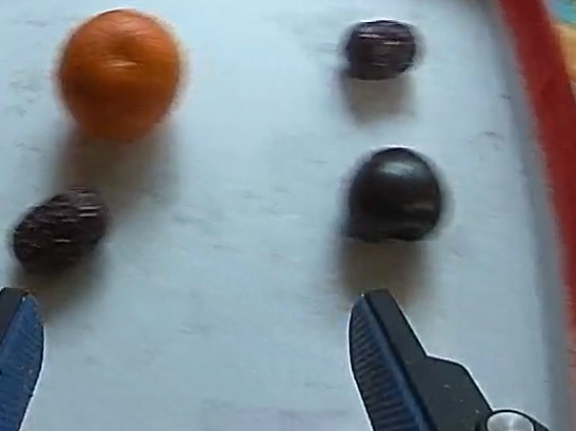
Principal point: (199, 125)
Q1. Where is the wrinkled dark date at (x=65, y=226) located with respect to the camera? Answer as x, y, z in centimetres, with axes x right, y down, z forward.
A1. [-3.3, 2.3, 16.0]

